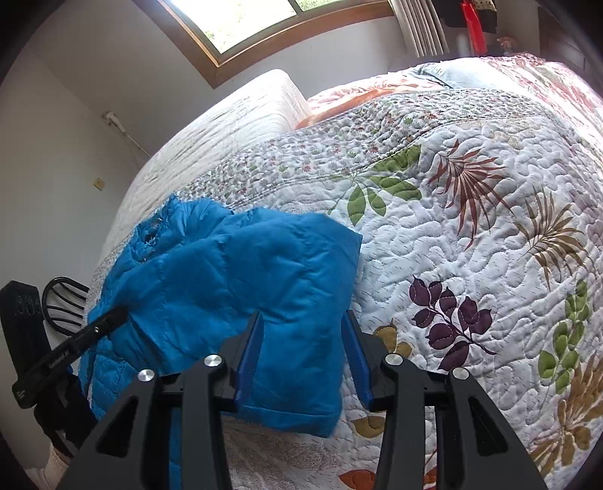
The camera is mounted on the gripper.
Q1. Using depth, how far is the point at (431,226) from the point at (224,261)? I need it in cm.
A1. 19.7 cm

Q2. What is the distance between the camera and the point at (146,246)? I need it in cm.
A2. 40.2 cm

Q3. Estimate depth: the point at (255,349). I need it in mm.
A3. 96 mm

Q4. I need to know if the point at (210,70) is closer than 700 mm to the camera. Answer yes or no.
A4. No

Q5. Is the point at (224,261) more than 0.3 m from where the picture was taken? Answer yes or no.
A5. No

